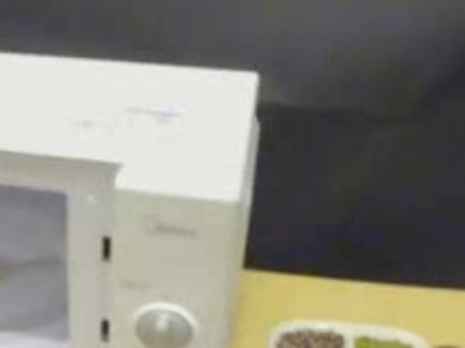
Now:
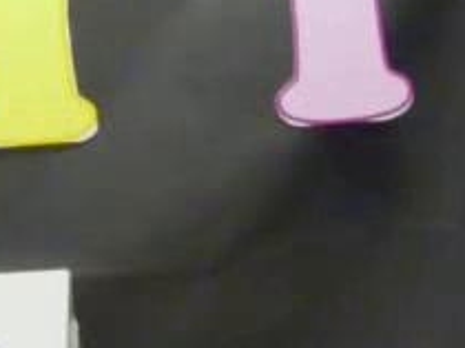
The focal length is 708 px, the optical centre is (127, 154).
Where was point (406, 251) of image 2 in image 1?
out of view
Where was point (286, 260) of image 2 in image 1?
out of view
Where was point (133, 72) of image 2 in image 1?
out of view
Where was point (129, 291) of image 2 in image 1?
[311, 132]
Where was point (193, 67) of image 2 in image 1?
out of view
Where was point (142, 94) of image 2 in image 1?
out of view
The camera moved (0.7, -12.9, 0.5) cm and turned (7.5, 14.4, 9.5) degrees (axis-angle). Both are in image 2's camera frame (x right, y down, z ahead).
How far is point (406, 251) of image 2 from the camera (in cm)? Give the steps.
In image 1: out of view, so can't triangulate
Estimated depth ≈ 85.5 cm
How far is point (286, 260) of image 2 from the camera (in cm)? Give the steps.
In image 1: out of view, so can't triangulate
Estimated depth ≈ 85.7 cm
